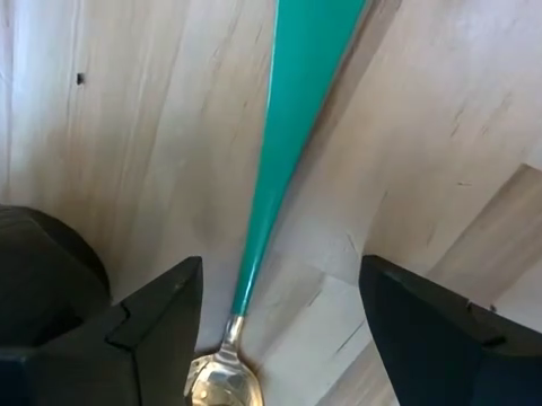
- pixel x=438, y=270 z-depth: 0.104 metres.
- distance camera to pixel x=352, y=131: 0.090 metres.
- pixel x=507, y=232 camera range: 0.096 metres.
